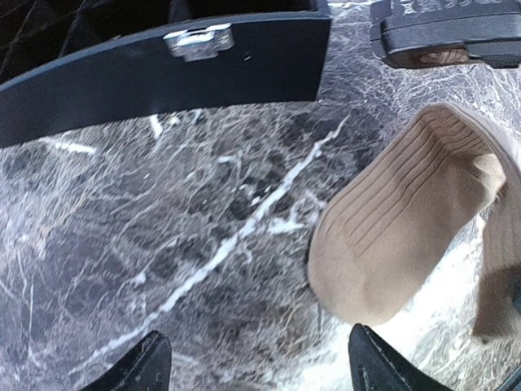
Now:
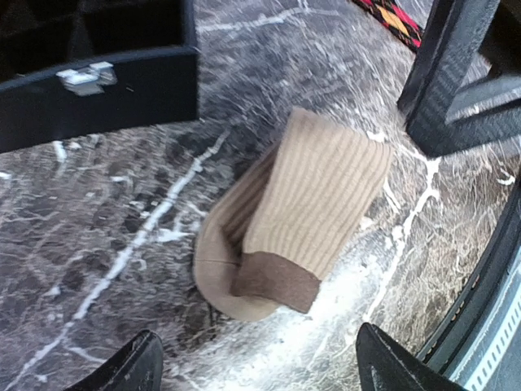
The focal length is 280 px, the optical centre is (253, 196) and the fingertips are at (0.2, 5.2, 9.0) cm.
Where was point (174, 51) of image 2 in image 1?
[305, 15]
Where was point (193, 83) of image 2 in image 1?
[319, 56]
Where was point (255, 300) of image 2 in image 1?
[374, 305]
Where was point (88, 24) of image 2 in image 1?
out of view
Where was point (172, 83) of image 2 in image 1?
[298, 54]
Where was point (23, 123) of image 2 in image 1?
[115, 92]
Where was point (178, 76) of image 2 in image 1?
[305, 46]
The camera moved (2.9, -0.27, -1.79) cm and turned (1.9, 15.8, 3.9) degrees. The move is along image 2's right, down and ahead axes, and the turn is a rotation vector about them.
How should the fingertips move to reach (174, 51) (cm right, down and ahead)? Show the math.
In image 1: (305, 15)
Lens distortion: too large to triangulate
Depth by eye ≈ 13.1 cm
Right of the camera ≈ -4.2 cm
Down from the camera ≈ -7.7 cm
From the fingertips = (right, down, depth) − fingertips = (-4.2, -7.7, 13.1) − (0.2, 5.2, 9.0) = (-4.4, -12.9, 4.1) cm
Between the fingers? no
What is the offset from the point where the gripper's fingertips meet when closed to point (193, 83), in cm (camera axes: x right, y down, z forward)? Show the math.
In image 1: (319, 56)
Lens distortion: too large to triangulate
Depth by eye ≈ 16.0 cm
Right of the camera ≈ -3.7 cm
Down from the camera ≈ -6.9 cm
From the fingertips = (right, down, depth) − fingertips = (-3.7, -6.9, 16.0) − (0.2, 5.2, 9.0) = (-3.9, -12.1, 7.0) cm
Between the fingers? no
